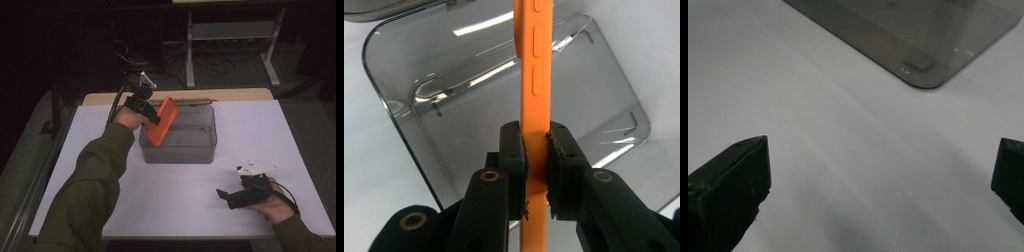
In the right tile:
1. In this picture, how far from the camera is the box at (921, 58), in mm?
~198 mm
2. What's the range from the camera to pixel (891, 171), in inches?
~5.5 in
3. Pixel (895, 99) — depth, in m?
~0.174 m
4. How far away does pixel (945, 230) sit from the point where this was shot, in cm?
~12.1 cm
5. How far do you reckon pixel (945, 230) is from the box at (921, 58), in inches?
~5.5 in
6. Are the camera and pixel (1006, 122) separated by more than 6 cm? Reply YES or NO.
YES
